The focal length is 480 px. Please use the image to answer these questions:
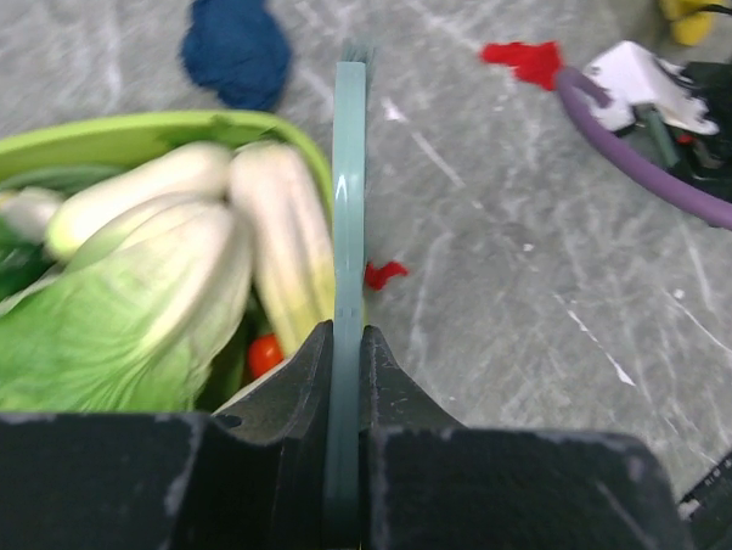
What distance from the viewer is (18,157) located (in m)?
0.31

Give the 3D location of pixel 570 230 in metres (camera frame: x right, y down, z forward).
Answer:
(0.177, -0.038, 0.407)

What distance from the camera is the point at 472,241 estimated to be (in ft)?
1.32

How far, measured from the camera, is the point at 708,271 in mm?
413

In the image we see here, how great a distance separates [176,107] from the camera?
0.39m

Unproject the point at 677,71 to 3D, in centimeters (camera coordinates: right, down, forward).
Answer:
(20.8, -13.6, 31.3)

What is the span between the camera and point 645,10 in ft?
1.37

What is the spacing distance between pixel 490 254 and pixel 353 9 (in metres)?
0.24

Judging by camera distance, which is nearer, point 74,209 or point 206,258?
point 206,258

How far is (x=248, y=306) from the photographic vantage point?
0.34 meters

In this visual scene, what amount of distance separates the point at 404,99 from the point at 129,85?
0.742ft

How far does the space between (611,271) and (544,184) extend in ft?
0.31

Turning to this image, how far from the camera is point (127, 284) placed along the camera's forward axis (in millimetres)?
238

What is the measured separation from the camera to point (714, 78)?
30.1cm

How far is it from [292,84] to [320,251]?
0.562ft

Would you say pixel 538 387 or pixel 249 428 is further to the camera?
pixel 538 387

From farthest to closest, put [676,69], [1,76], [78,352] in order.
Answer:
[1,76]
[676,69]
[78,352]
